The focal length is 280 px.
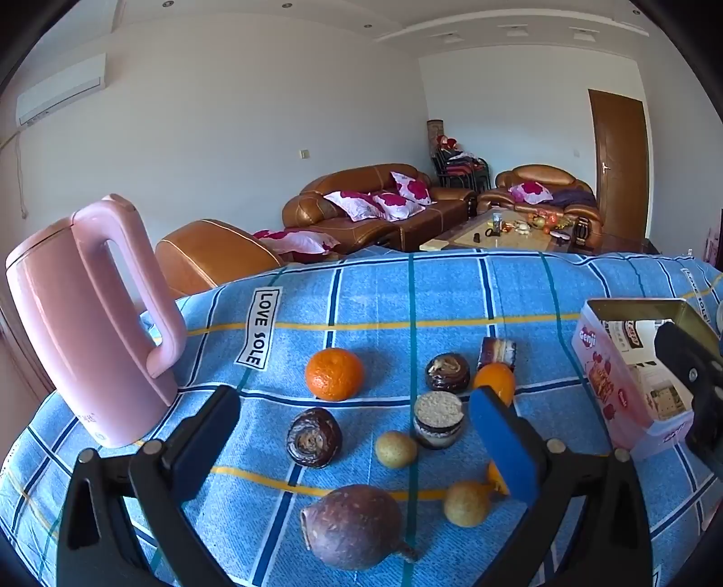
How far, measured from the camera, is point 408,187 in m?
2.726

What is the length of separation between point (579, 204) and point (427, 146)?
2420mm

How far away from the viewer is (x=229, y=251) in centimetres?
93.0

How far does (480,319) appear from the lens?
0.812ft

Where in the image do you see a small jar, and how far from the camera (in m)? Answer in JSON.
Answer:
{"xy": [438, 425], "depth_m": 0.151}

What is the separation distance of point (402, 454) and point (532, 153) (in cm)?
431.2

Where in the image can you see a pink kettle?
[85,325]

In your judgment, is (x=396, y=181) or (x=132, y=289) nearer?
(x=132, y=289)

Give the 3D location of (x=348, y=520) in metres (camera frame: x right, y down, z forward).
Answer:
(-0.002, 0.093, 0.095)

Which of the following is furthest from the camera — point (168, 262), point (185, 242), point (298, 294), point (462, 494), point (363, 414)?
point (168, 262)

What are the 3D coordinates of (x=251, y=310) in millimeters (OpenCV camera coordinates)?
(-113, 2, 293)

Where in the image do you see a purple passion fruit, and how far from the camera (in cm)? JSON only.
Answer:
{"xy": [353, 526], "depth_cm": 9.3}

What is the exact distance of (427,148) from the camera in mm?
3625

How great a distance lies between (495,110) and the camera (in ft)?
9.364

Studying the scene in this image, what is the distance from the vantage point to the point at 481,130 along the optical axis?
3.147 meters

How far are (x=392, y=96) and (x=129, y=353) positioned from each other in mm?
4063

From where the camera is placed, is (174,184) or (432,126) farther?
(432,126)

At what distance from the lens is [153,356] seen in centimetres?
21.0

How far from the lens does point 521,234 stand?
4.741 ft

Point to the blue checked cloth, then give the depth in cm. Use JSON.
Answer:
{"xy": [361, 293], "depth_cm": 28.2}

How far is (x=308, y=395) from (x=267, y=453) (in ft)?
0.219
